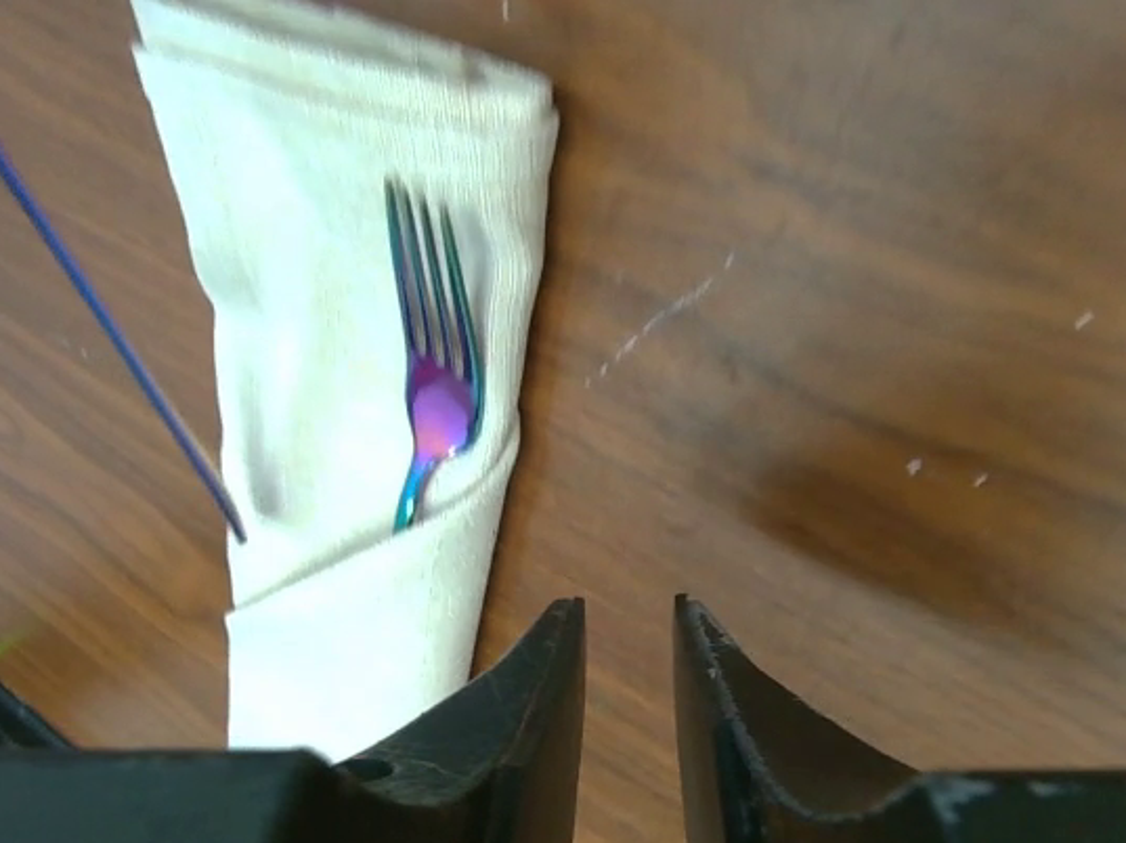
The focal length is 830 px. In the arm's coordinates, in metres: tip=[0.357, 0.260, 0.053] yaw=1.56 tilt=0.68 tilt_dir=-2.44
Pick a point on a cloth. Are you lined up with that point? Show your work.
Cloth: at (288, 105)
Going straight down, the gripper lands at: (714, 537)
Offset right in the picture ≈ -0.076 m
Offset up in the picture ≈ 0.087 m
Picture right, in the arm's axes = (cos(yaw), sin(yaw)) = (cos(1.56), sin(1.56)) = (0.011, 1.000)
Picture up, in the arm's axes = (-sin(yaw), cos(yaw)) = (-1.000, 0.011)
Move = offset right × picture right + offset up × picture up = -0.076 × (0.011, 1.000) + 0.087 × (-1.000, 0.011) = (-0.088, -0.075) m
Target = tip + move = (0.357, 0.260) + (-0.088, -0.075) = (0.269, 0.185) m
Distance to move = √((-0.088)² + (-0.075)²) = 0.116 m
Lined up (within 0.02 m)? 0.116 ≥ 0.02, so no
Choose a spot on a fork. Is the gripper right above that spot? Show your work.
Fork: at (437, 319)
Going straight down, the gripper lands at: (714, 537)
Offset right in the picture ≈ -0.056 m
Offset up in the picture ≈ 0.047 m
Picture right, in the arm's axes = (cos(yaw), sin(yaw)) = (cos(1.56), sin(1.56)) = (0.011, 1.000)
Picture up, in the arm's axes = (-sin(yaw), cos(yaw)) = (-1.000, 0.011)
Move = offset right × picture right + offset up × picture up = -0.056 × (0.011, 1.000) + 0.047 × (-1.000, 0.011) = (-0.048, -0.055) m
Target = tip + move = (0.357, 0.260) + (-0.048, -0.055) = (0.309, 0.205) m
Distance to move = √((-0.048)² + (-0.055)²) = 0.073 m
Lined up (within 0.02 m)? 0.073 ≥ 0.02, so no
